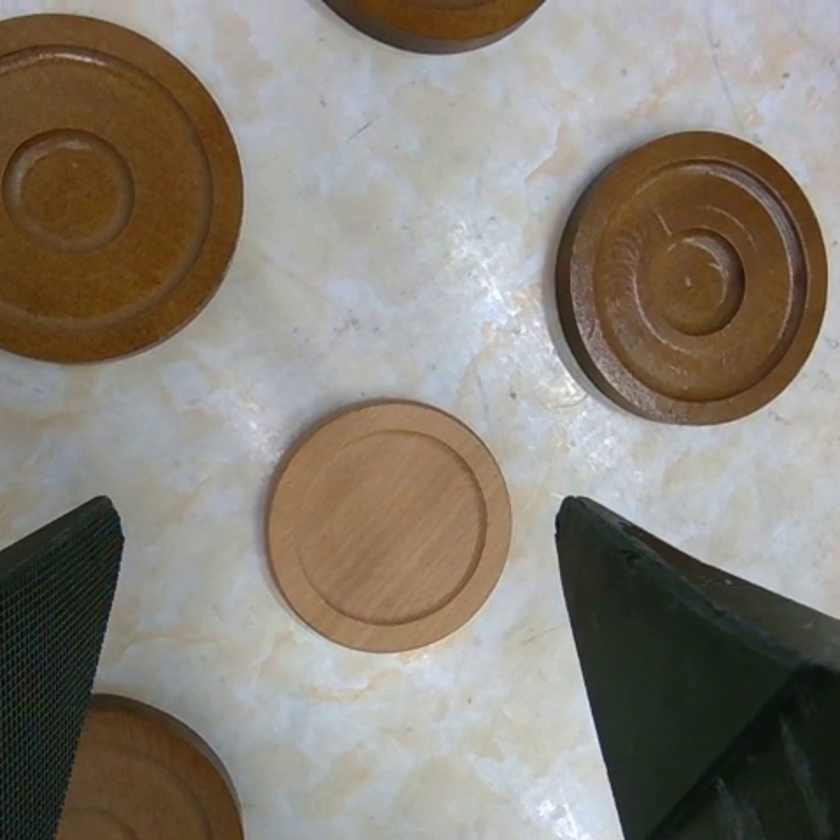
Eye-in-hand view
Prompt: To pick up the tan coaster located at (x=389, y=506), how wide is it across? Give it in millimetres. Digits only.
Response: 87

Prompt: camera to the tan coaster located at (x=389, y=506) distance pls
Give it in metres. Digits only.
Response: 0.267

